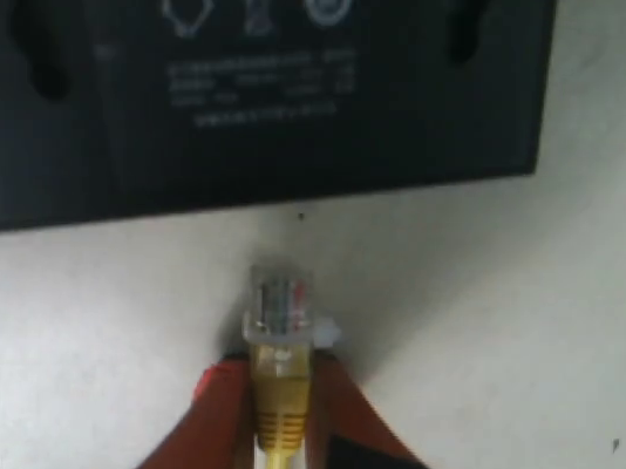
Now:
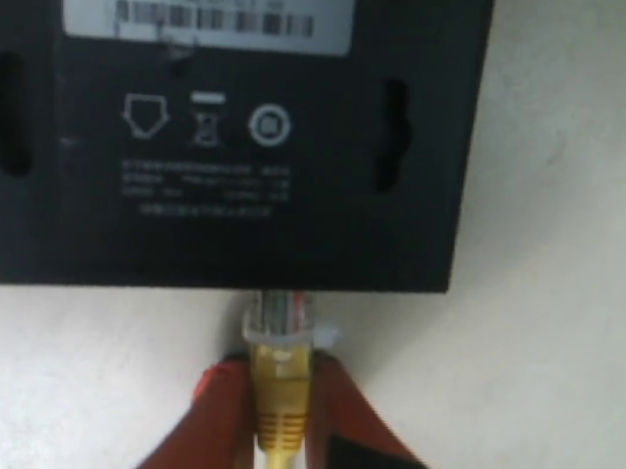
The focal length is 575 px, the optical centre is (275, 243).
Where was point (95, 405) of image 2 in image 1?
[97, 324]
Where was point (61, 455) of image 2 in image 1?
[57, 376]
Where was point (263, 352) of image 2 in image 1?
moved
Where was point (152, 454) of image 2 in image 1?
on the gripper
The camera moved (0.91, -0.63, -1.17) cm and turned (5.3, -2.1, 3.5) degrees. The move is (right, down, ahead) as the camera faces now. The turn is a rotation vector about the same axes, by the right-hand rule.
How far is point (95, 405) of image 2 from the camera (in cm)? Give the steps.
Match in image 1: (97, 324)
Lens distortion: small
Corrected for the turn = (97, 324) rotated by (-5.3, 2.1, -3.5) degrees = (124, 388)
Disparity in x = 124 - 95 = 29 px
Pixels from centre = 124 - 275 = -151 px
Depth = (focal length * move right - pixels from centre * move ahead) / disparity = (575 * 0.91 - (-151) * (-1.17)) / 29 = (523.25 - 176.67) / 29 = 346.58 / 29 = 12.0 cm
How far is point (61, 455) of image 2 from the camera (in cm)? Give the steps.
Match in image 1: (57, 376)
Lens distortion: small
Corrected for the turn = (57, 376) rotated by (-5.3, 2.1, -3.5) degrees = (85, 444)
Disparity in x = 85 - 61 = 24 px
Pixels from centre = 85 - 275 = -190 px
Depth = (focal length * move right - pixels from centre * move ahead) / disparity = (575 * 0.91 - (-190) * (-1.17)) / 24 = (523.25 - 222.3) / 24 = 300.95 / 24 = 12.5 cm
